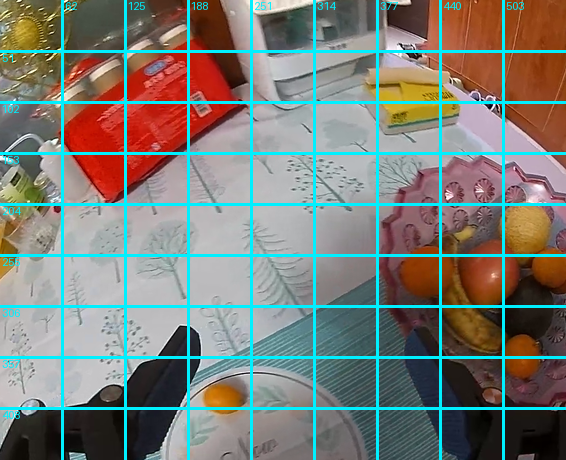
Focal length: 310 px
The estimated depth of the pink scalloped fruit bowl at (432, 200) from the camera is 305 mm.
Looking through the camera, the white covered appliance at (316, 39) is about 425 mm away.
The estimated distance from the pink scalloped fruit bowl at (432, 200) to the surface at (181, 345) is 293 mm.
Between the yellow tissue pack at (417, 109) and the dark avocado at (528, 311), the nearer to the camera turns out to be the dark avocado.
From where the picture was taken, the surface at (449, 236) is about 285 mm away.
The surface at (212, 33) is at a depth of 509 mm.
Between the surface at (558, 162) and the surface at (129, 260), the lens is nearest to the surface at (129, 260).
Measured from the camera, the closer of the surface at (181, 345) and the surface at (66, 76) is the surface at (181, 345).
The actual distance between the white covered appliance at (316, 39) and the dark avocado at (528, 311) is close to 467 mm.
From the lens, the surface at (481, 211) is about 310 mm away.
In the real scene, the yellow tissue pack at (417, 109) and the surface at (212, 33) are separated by 408 mm, point to point.
